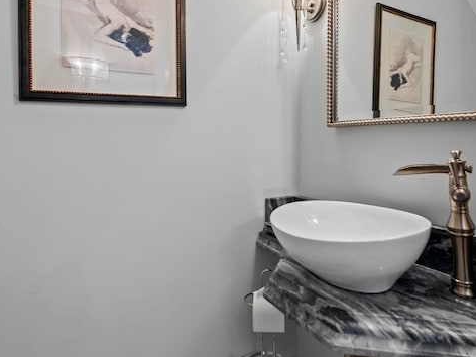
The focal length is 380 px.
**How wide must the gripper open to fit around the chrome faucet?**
0.049 meters.

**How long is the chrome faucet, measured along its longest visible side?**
0.287 meters.

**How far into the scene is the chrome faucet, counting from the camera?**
0.760 meters.

